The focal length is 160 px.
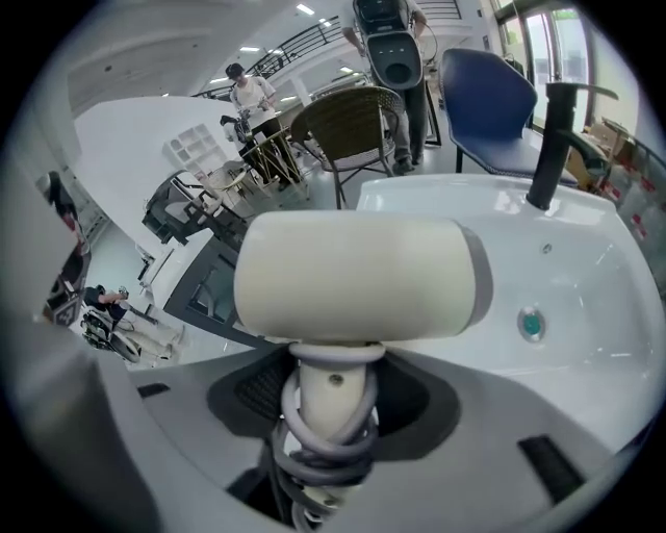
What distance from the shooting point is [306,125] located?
490 millimetres

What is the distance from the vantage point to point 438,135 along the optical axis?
4.020 ft

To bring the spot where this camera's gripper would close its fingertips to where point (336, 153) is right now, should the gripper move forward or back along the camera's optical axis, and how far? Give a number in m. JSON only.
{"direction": "forward", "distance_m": 0.491}

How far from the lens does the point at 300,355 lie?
0.239 ft

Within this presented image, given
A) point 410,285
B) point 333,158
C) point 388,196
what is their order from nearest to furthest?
point 410,285 → point 388,196 → point 333,158

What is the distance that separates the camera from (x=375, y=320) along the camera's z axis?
6.3cm

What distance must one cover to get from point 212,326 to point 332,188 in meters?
1.509

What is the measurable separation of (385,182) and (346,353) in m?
0.290

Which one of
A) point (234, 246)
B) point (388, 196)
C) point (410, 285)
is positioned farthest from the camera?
point (234, 246)

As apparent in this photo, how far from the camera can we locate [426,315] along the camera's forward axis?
6.1cm

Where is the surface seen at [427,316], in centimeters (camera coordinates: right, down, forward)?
(4.0, 2.1, 6.1)

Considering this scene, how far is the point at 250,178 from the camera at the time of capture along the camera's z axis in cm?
284.3

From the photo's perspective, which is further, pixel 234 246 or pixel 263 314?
pixel 234 246

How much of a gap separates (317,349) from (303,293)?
0.031m

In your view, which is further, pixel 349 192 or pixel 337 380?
pixel 349 192

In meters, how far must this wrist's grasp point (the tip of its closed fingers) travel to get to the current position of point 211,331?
0.833

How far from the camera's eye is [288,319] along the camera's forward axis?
0.214 ft

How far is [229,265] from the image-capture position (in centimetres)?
73.9

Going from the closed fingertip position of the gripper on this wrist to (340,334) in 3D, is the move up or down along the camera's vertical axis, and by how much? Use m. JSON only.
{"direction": "up", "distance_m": 0.023}

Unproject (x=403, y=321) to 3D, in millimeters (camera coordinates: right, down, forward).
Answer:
(29, 23, 62)

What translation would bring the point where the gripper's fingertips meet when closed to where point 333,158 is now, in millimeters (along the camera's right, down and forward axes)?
(0, -547, 516)

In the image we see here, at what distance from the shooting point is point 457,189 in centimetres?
20.4

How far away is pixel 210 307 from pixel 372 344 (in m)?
1.145

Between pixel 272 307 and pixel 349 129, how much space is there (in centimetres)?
70.6

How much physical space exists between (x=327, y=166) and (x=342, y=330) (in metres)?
0.891

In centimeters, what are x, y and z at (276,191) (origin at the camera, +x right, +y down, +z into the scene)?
(-89.5, -117.5, 216.1)

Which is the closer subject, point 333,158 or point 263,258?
point 263,258
